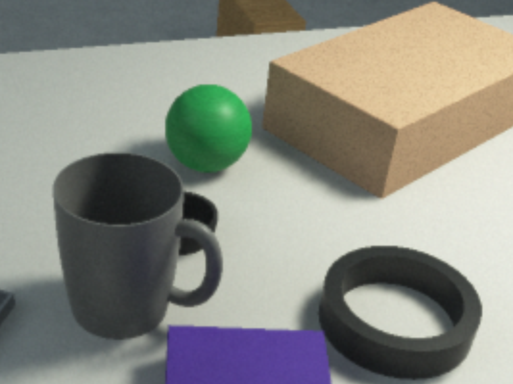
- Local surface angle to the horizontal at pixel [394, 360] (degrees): 90 degrees
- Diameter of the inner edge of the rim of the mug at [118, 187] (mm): 71 mm
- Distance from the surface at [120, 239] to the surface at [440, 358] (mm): 199 mm
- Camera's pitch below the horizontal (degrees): 34 degrees
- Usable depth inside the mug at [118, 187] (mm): 87 mm
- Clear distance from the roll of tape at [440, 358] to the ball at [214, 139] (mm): 128 mm
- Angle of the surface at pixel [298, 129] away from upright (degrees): 0 degrees
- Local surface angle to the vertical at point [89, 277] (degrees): 3 degrees
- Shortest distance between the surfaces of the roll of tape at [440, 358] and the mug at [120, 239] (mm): 69 mm
